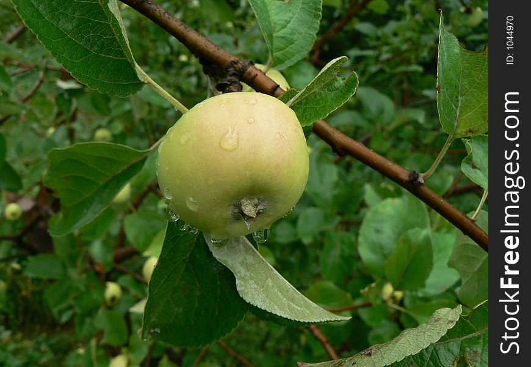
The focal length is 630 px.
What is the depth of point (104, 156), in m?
0.333
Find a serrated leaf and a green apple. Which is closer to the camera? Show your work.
Serrated leaf: pixel (267, 284), depth ≈ 28.2 cm
Green apple: pixel (234, 164), depth ≈ 24.8 cm
Depths: 24.8 < 28.2
Closer to the camera: green apple
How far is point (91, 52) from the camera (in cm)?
27.9
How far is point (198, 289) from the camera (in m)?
0.309
